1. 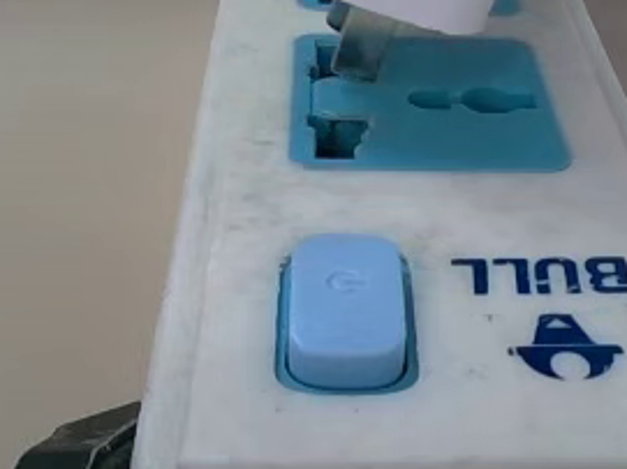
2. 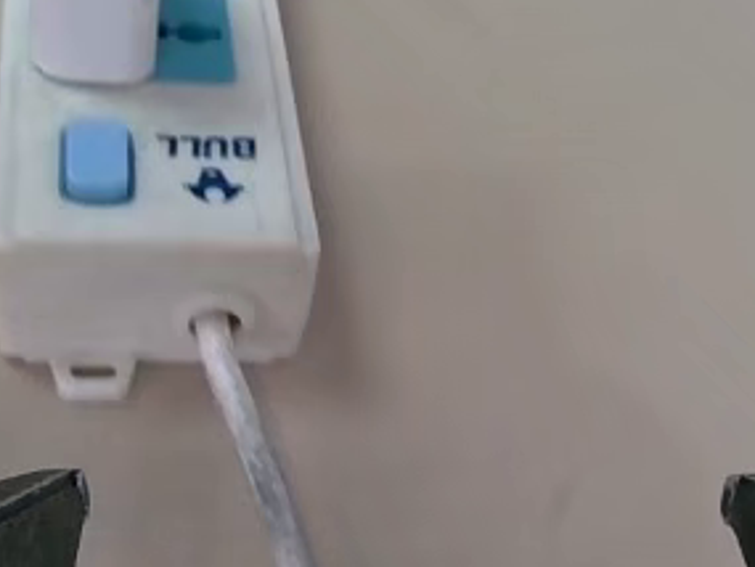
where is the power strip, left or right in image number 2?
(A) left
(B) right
A
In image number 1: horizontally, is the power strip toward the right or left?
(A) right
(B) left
A
